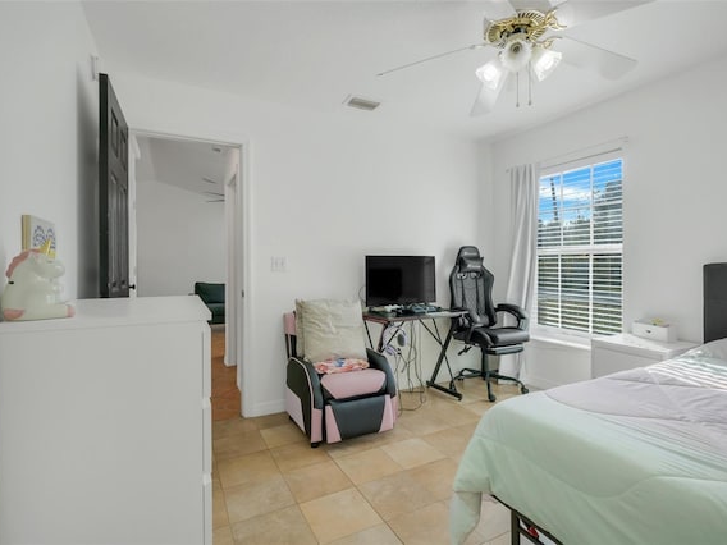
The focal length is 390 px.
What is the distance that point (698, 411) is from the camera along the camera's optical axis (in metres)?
1.38

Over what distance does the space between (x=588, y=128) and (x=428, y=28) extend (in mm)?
1942

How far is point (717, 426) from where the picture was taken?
1.26m

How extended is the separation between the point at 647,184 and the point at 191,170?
590 centimetres

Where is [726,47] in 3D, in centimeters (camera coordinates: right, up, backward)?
(230, 142, -239)

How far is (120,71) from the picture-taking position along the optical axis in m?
2.67

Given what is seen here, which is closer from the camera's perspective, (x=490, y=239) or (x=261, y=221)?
(x=261, y=221)

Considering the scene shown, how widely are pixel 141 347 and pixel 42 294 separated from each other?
286 millimetres

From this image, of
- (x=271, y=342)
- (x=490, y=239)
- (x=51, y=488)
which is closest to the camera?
(x=51, y=488)

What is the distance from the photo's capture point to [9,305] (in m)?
1.04

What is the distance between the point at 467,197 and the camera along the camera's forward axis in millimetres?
4134

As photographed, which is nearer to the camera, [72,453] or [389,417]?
[72,453]

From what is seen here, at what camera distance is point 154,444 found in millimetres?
1111

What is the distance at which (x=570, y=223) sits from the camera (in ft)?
11.6

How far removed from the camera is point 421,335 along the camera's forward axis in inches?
152

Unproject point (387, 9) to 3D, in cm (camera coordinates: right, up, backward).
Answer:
(13, 137, -202)

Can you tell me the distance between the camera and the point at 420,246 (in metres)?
3.85

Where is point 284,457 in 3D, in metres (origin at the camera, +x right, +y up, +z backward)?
(-0.49, -1.17, -2.45)

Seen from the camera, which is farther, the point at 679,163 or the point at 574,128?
the point at 574,128

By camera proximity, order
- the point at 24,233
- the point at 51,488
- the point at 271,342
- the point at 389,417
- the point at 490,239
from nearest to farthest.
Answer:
the point at 51,488 < the point at 24,233 < the point at 389,417 < the point at 271,342 < the point at 490,239

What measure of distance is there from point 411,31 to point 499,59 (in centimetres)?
54

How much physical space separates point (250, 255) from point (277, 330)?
653mm

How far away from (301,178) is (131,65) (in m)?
1.35
